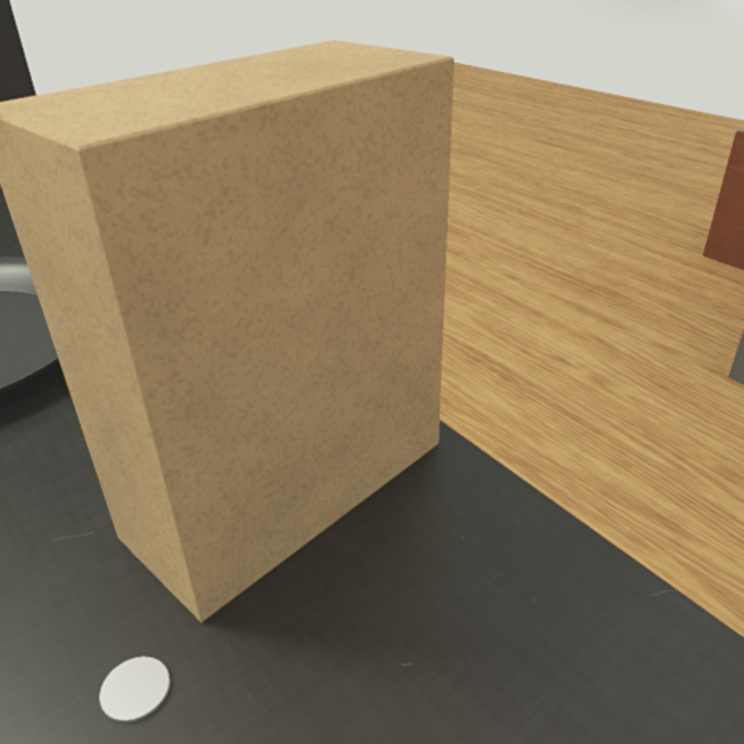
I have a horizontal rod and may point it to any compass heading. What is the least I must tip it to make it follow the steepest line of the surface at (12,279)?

around 24 degrees

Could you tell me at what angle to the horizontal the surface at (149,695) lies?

around 0 degrees

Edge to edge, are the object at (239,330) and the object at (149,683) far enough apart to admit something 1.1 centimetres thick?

yes

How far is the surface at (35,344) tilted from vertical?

around 90 degrees

